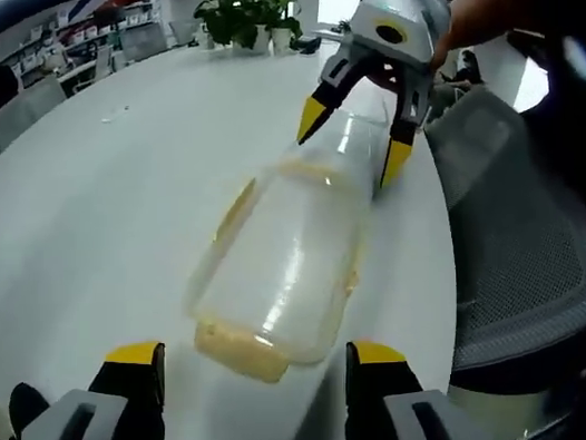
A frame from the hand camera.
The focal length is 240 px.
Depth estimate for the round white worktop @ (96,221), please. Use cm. 18.1 cm
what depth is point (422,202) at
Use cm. 25.0 cm
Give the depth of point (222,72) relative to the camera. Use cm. 52.0 cm
